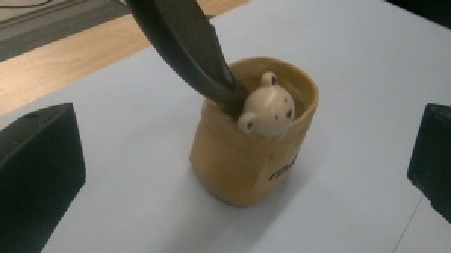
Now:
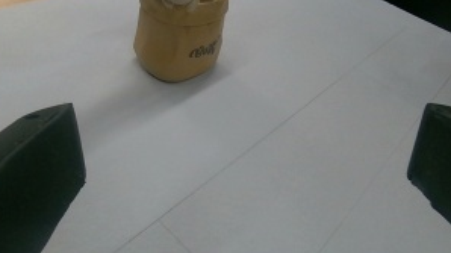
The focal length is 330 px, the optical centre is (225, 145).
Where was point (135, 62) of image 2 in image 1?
[191, 175]
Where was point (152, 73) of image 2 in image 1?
[217, 195]
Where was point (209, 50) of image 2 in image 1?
[291, 163]
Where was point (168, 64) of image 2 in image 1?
[242, 190]
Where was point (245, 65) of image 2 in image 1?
[324, 160]
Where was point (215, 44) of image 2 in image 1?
[297, 153]
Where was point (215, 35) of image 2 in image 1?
[299, 146]
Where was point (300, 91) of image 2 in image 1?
[398, 193]
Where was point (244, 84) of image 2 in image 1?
[329, 191]
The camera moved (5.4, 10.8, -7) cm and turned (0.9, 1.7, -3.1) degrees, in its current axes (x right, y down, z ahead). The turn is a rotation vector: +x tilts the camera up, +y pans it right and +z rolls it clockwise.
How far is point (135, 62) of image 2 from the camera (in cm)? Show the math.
Match in image 1: (191, 175)
Lens distortion: small
Without the rotation = (191, 175) rotated by (-0.9, -1.7, 3.1) degrees = (179, 178)
Disparity in y = 178 − 62 = 116 px
Pixels from centre = 178 − 145 = 33 px
Depth = (focal length × move down − pixels from centre × move ahead) / disparity = (330 × 10.8 − 33 × (-7)) / 116 = (3564 − (-231)) / 116 = 3795 / 116 = 32.7 cm
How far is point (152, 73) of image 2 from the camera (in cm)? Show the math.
Match in image 1: (217, 195)
Lens distortion: small
Without the rotation = (217, 195) rotated by (-0.9, -1.7, 3.1) degrees = (204, 200)
Disparity in y = 200 − 73 = 127 px
Pixels from centre = 200 − 145 = 55 px
Depth = (focal length × move down − pixels from centre × move ahead) / disparity = (330 × 10.8 − 55 × (-7)) / 127 = (3564 − (-385)) / 127 = 3949 / 127 = 31.1 cm
